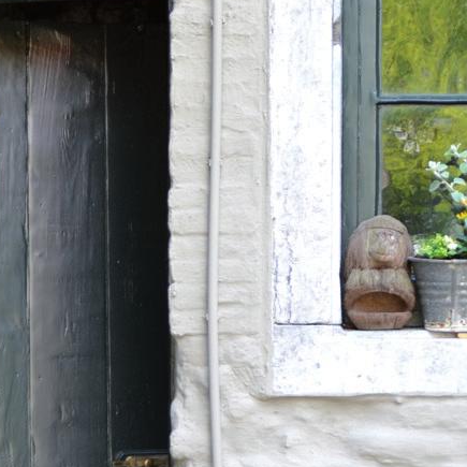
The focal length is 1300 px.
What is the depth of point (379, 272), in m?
2.68
